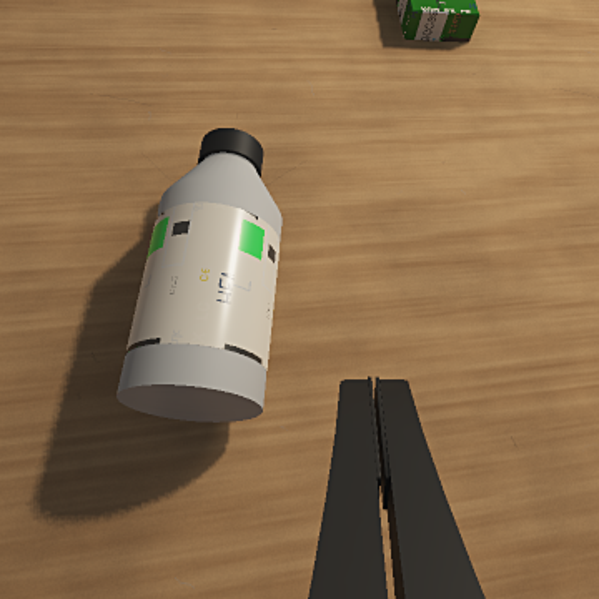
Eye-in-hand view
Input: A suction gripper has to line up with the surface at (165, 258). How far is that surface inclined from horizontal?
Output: 35°.
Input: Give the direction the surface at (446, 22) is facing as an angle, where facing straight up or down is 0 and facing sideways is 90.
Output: 89°.
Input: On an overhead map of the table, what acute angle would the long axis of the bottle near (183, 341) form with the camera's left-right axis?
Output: 86°.
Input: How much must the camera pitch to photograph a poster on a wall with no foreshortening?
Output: 64°.
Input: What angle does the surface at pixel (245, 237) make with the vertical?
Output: 59°.
